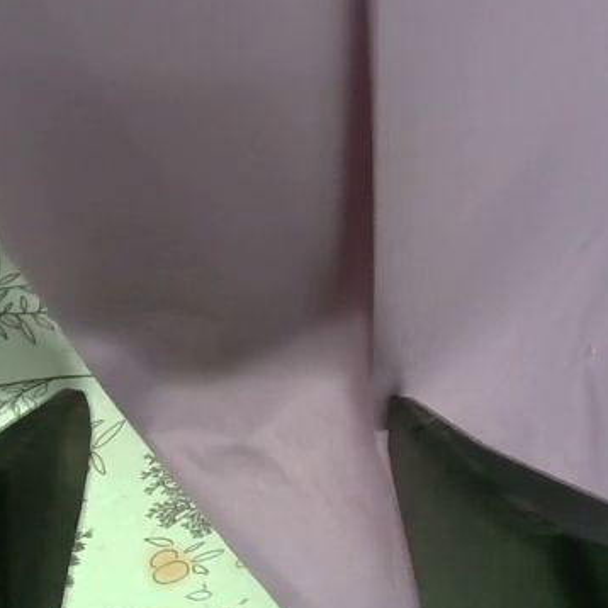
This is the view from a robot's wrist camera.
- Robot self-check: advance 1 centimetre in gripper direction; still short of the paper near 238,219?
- yes
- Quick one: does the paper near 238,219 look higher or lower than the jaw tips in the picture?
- higher
